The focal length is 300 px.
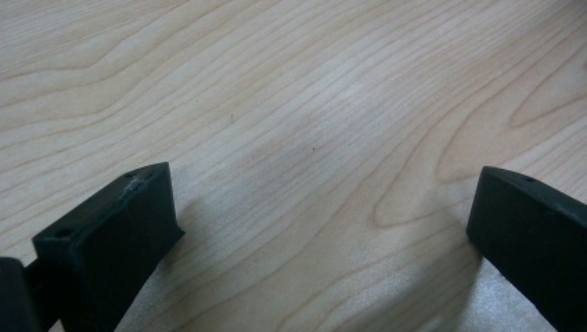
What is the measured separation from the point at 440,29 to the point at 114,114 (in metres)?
0.142

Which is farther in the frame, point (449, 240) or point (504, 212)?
point (449, 240)

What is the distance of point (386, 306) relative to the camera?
0.087 metres

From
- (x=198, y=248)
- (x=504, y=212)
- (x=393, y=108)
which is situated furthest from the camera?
(x=393, y=108)

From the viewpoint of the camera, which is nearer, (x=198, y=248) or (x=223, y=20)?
(x=198, y=248)

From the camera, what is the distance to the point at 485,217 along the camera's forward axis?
0.079 meters

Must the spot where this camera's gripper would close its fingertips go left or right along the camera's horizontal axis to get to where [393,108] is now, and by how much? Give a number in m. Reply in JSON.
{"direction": "right", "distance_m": 0.029}

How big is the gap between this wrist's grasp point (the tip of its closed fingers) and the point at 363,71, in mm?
51

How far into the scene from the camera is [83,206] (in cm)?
6.3

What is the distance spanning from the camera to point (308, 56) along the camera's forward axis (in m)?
0.126

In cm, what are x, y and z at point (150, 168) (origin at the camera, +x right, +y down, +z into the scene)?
(-3.8, 0.0, 8.0)

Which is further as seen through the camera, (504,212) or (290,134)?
(290,134)

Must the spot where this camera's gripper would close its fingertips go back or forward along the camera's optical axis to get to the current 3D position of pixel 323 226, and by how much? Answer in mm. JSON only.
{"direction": "back", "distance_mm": 17}

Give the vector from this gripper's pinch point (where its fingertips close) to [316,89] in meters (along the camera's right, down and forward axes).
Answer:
(-0.001, -0.038, 0.005)

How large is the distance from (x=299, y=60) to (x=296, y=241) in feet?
0.245

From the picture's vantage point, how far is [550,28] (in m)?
0.134

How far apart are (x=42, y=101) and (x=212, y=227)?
87 mm

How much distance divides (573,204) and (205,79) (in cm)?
11.8

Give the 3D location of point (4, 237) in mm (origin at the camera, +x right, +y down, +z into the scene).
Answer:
(-92, 22, 95)

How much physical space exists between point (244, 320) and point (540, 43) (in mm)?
163

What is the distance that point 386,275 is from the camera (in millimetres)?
90

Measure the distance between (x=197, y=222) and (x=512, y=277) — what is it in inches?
3.46

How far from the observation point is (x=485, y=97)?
11.8 centimetres

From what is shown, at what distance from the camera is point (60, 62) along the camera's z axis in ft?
0.408

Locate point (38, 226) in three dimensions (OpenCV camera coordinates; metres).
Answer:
(-0.082, 0.019, 0.096)

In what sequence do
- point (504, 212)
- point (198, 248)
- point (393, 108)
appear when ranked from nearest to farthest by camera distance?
point (504, 212) < point (198, 248) < point (393, 108)

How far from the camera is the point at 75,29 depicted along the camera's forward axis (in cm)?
13.2
